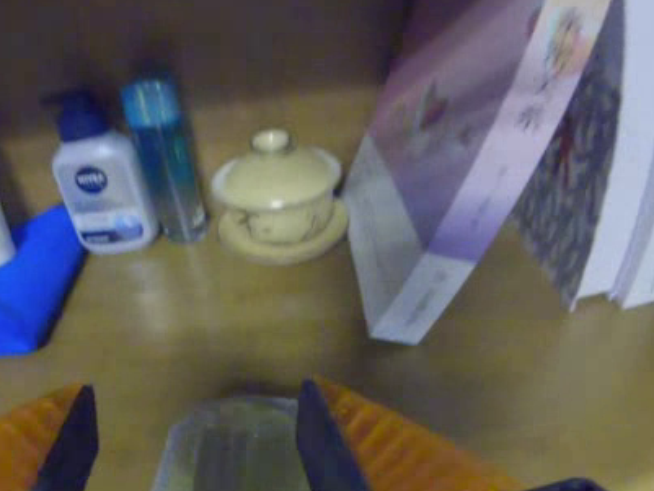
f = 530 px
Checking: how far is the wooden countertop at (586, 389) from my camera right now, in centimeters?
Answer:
23.2
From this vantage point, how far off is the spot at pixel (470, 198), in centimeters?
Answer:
22.1
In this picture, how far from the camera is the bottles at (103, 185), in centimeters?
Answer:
32.0
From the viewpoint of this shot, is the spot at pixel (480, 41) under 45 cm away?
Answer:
Yes.
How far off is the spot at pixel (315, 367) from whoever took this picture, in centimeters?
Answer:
26.6
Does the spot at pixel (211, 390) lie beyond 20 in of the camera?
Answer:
No.
